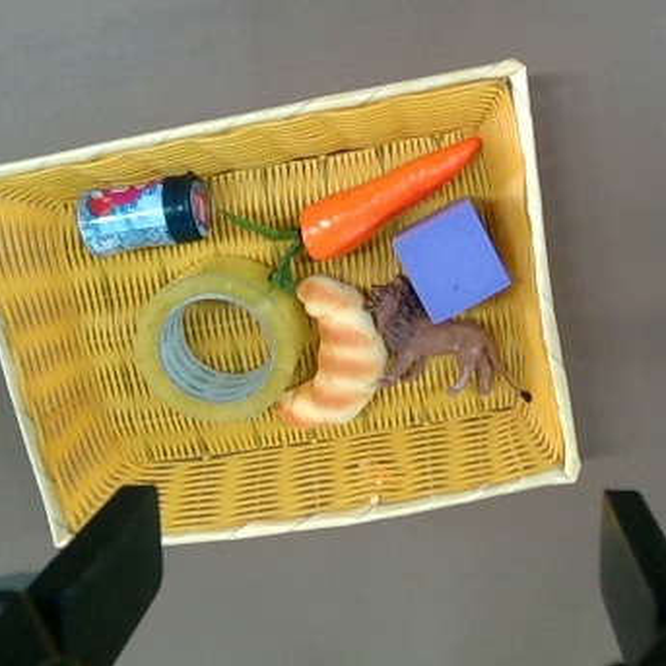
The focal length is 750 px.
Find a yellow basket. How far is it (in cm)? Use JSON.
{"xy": [422, 449], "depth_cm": 56.6}
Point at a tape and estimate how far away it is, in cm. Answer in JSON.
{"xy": [206, 395], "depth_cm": 54.1}
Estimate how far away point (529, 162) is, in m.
0.486
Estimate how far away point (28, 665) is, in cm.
9.4
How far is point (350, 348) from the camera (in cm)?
53.9
